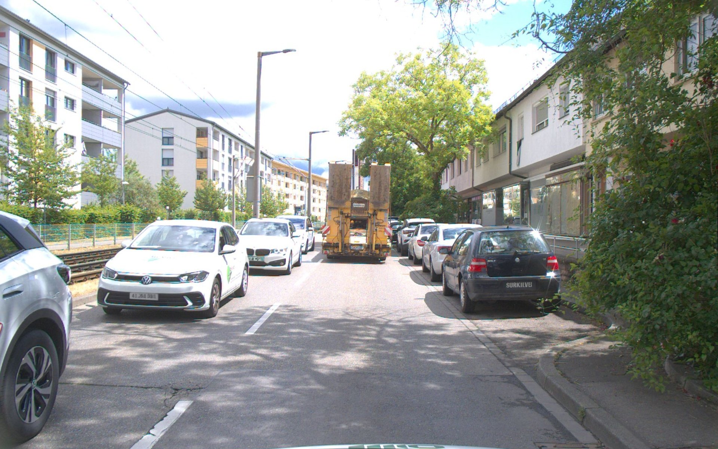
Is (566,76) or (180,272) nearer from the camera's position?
(566,76)

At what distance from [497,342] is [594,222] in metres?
2.82

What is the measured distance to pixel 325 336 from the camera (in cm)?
817

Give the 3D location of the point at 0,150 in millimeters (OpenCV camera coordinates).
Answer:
(-22738, -4175, 37711)

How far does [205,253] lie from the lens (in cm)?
961

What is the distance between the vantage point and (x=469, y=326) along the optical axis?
924cm

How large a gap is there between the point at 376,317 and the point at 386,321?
1.55ft

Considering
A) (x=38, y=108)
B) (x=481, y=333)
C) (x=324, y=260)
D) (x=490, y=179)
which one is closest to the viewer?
(x=481, y=333)

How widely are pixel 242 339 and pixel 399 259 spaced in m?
17.3

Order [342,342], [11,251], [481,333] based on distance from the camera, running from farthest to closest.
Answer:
[481,333] → [342,342] → [11,251]

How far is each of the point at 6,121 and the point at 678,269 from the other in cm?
4283

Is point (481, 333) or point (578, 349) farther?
point (481, 333)

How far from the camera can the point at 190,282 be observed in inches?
358

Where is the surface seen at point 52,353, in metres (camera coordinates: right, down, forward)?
(-2.24, 0.90, 4.33)

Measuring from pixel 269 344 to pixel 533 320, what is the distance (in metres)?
4.39

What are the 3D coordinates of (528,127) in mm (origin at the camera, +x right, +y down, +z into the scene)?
(7382, -4010, 27275)

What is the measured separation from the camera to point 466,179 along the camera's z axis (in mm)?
43874

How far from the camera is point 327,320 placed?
377 inches

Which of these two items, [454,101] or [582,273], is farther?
[454,101]

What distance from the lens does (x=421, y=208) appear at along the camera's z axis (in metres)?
34.0

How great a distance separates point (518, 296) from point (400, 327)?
2330 millimetres

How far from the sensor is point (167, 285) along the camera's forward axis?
346 inches

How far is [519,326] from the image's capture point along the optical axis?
9159 mm
